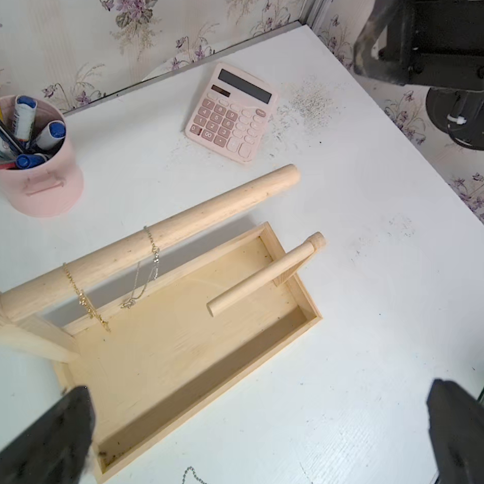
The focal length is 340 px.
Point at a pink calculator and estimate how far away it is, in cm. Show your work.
Pixel: (236, 103)
Edges: (214, 150), (252, 75)
Size in pixels = sqrt((252 - 214)**2 + (150 - 75)**2) = 84 px
True size ~ 14.8 cm
Distance = focal length * true size / size in pixels = 340 * 14.8 / 84 = 59.9 cm
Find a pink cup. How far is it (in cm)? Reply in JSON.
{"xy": [42, 190], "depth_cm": 39.6}
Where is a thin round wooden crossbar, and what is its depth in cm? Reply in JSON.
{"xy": [45, 291], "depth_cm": 20.4}
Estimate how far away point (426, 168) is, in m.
0.71
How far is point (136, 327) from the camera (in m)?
0.43
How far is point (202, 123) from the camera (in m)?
0.57
